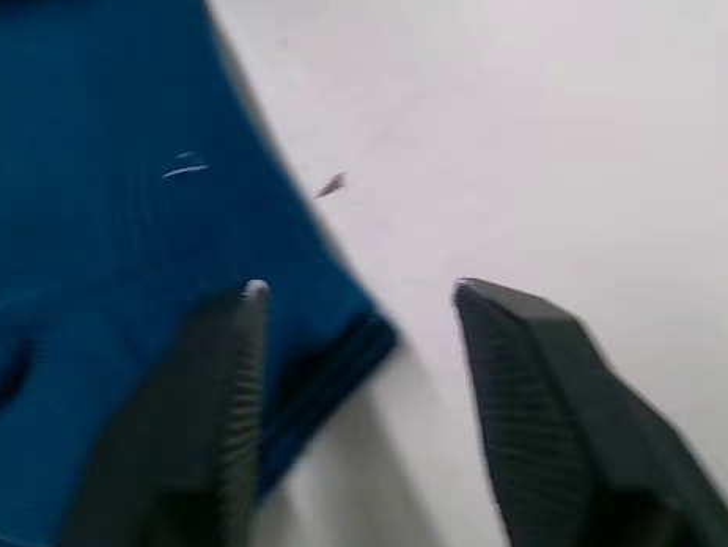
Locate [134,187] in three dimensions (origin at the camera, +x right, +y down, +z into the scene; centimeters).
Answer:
(-5.4, -2.0, 14.0)

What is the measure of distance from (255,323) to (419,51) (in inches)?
3.83

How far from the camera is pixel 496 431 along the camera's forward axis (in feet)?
0.29

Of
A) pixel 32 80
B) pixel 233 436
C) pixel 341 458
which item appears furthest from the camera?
pixel 32 80

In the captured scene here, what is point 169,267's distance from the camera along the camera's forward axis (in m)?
0.13

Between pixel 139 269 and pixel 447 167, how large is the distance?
7.3 centimetres

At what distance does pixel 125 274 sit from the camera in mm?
131

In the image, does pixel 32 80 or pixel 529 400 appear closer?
pixel 529 400

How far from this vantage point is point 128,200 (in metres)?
0.14

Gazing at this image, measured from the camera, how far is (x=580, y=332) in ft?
0.26

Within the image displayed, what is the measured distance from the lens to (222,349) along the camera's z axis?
73 mm

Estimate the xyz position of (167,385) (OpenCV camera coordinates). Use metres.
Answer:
(-0.022, 0.012, 0.067)

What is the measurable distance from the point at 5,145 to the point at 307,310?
3.71 inches

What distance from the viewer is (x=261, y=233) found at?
133 mm

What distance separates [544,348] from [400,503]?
0.06m

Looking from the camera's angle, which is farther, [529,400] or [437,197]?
[437,197]

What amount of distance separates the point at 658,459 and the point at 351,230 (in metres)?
0.09

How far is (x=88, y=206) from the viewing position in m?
0.14

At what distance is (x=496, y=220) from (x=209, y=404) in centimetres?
8.7

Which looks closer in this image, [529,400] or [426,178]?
[529,400]

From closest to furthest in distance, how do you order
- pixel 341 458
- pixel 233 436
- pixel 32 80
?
pixel 233 436 < pixel 341 458 < pixel 32 80

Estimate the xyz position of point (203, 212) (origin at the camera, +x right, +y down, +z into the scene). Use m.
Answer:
(-0.036, -0.014, 0.136)

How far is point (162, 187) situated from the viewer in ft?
0.46
